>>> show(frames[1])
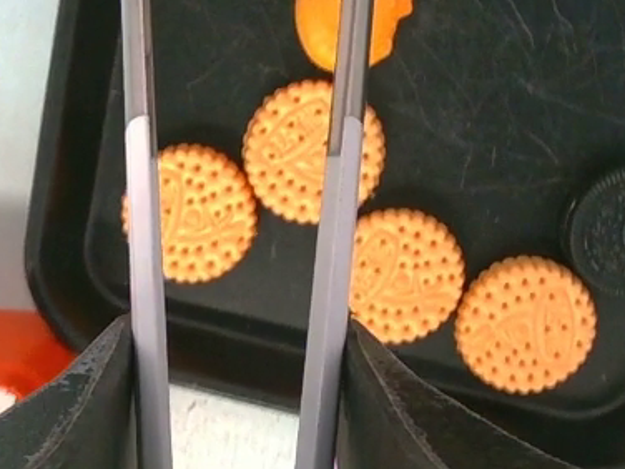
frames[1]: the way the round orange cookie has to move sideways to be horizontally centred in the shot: left.
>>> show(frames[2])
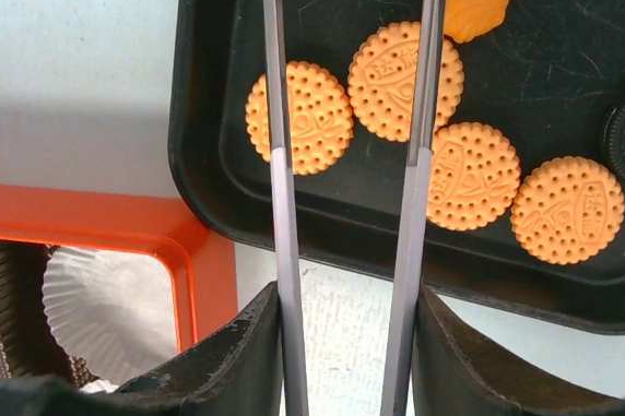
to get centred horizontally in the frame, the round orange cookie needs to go left.
